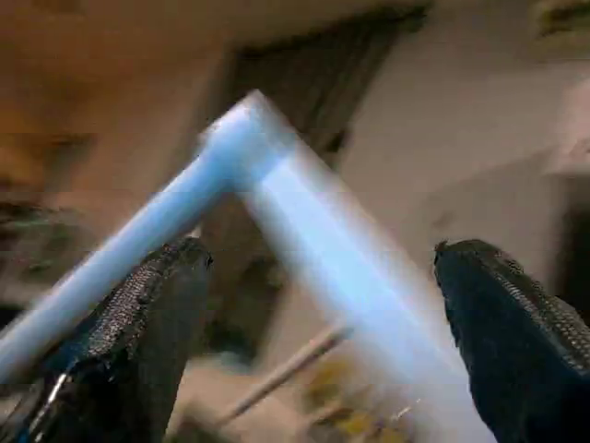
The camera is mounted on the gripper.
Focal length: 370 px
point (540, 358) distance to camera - 0.058 metres
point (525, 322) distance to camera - 0.061 metres
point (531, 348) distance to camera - 0.060 metres
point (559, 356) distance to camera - 0.055 metres
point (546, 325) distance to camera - 0.058 metres
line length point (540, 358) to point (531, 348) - 0.002 metres
